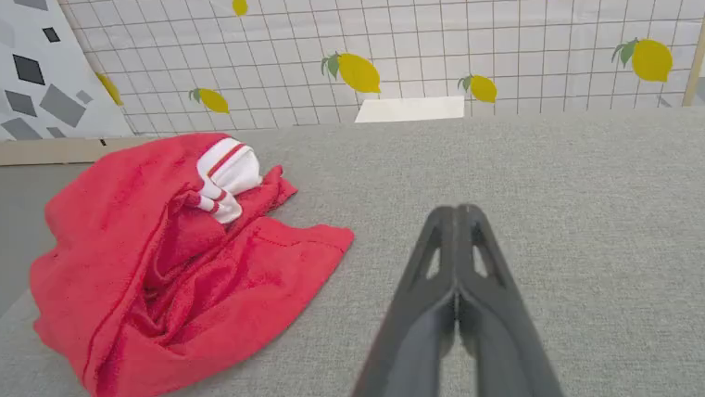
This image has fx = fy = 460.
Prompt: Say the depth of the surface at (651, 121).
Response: approximately 14.3 inches

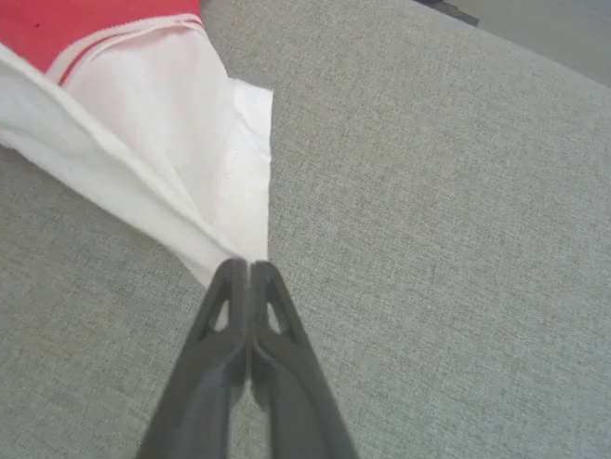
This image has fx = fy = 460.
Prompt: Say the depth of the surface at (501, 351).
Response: approximately 7.7 inches

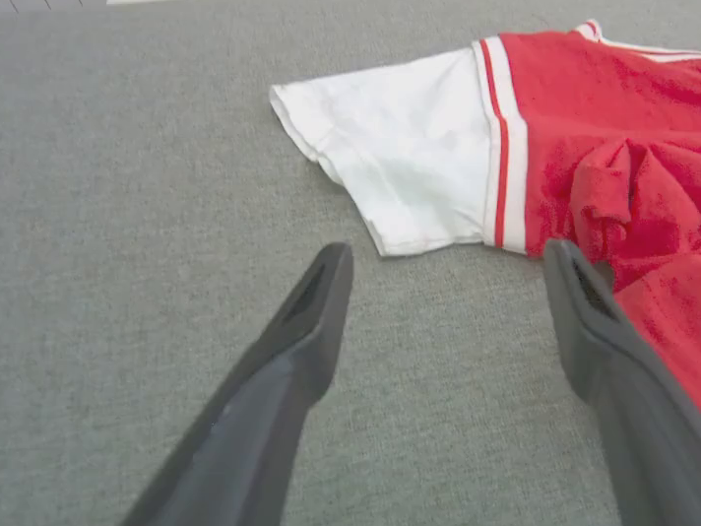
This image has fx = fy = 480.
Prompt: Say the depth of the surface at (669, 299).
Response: approximately 6.0 inches

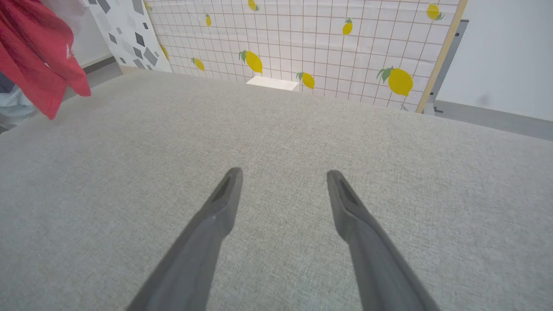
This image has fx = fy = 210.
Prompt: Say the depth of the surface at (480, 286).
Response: approximately 5.4 inches

